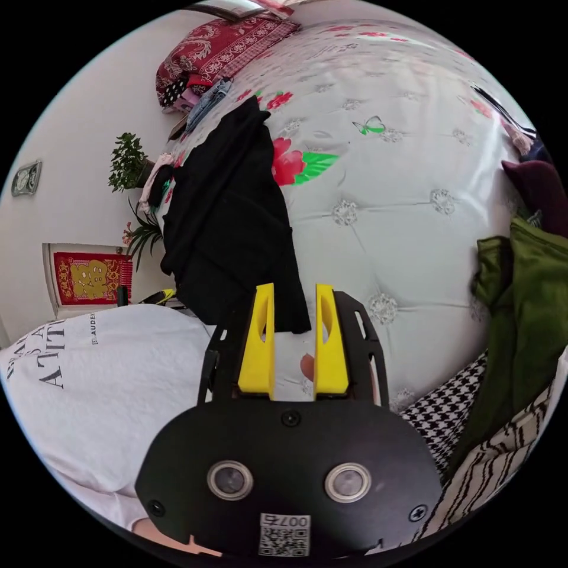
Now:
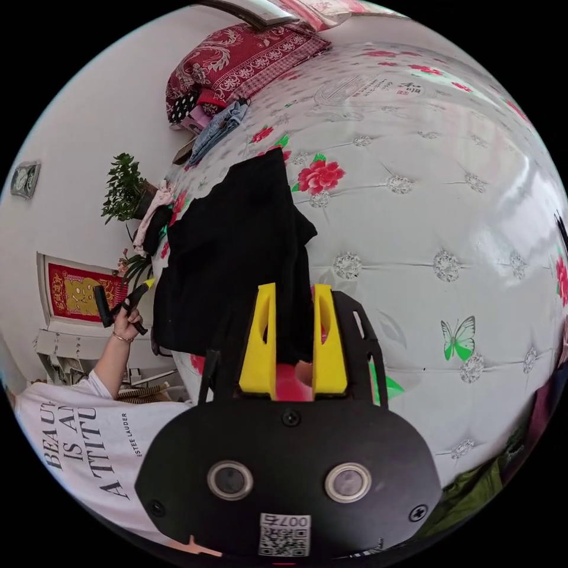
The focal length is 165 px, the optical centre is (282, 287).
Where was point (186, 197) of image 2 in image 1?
[185, 153]
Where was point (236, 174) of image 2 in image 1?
[227, 119]
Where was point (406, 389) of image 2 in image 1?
[342, 155]
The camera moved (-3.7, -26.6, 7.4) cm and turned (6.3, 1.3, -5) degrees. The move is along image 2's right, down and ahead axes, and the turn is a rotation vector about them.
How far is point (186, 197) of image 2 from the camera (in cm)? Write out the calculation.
In image 1: (185, 153)
Lens distortion: too large to triangulate
Depth by eye ≈ 57.3 cm
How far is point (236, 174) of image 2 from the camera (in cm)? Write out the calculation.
In image 1: (227, 119)
Lens distortion: too large to triangulate
Depth by eye ≈ 35.8 cm
